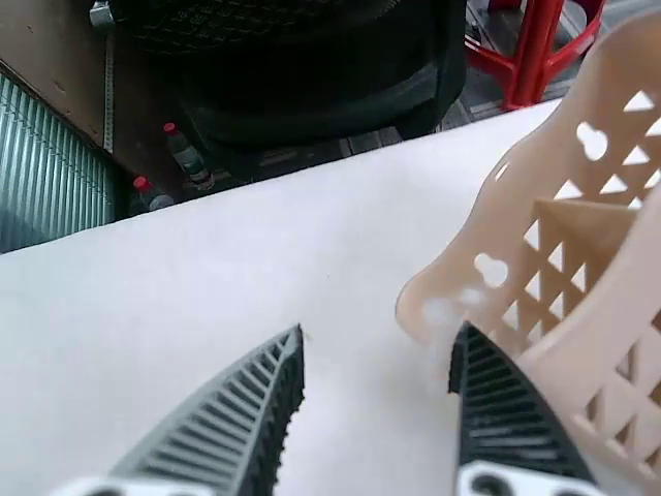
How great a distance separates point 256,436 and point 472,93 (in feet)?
3.65

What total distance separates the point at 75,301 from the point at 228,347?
0.10 meters

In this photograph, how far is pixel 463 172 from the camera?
28.0 cm

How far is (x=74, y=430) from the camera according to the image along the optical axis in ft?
0.82

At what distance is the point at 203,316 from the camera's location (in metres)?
0.27

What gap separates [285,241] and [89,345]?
4.89 inches

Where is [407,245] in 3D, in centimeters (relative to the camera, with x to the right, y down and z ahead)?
(5.0, 0.1, 26.8)

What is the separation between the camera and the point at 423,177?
0.924 ft

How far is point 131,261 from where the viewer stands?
27.8cm

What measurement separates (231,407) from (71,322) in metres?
0.22

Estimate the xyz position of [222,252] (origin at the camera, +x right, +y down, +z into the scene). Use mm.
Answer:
(-58, 6, 276)

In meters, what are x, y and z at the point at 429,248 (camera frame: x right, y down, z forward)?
(0.062, 0.003, 0.267)

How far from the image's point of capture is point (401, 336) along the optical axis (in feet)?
0.82

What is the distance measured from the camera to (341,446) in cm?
23.6

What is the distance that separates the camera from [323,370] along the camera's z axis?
0.25m

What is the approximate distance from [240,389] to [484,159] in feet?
0.76

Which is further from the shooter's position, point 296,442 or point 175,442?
point 296,442

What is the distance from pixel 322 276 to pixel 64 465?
0.17 meters

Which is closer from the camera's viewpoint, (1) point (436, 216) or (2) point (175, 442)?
(2) point (175, 442)

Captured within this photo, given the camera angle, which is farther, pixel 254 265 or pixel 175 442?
pixel 254 265

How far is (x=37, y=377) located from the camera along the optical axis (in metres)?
0.26
